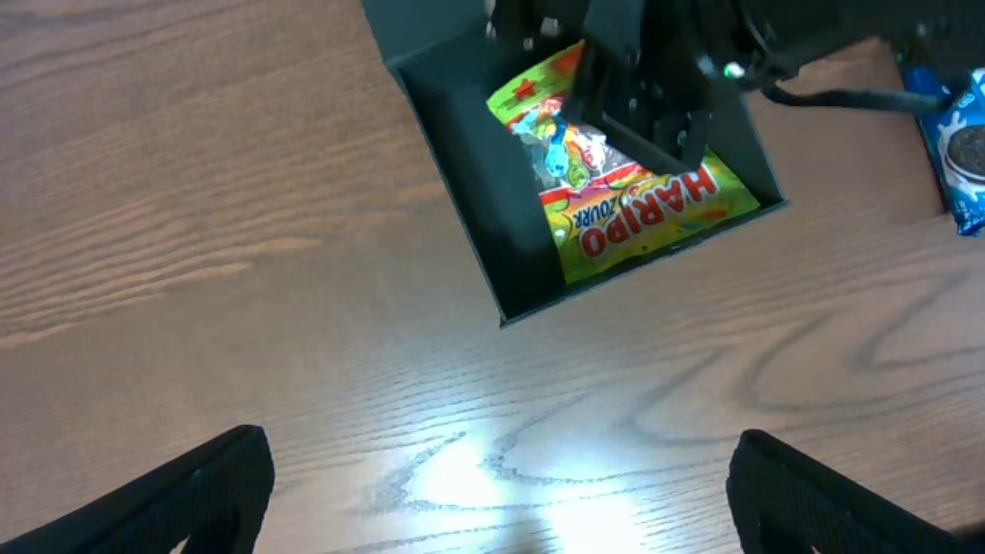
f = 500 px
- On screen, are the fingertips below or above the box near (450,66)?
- Below
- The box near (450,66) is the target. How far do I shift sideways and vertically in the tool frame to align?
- Left 3.2 centimeters, then up 5.1 centimeters
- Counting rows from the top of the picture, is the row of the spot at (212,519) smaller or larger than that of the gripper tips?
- Larger
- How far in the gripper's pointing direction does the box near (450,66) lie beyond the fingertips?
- About 30.1 centimeters
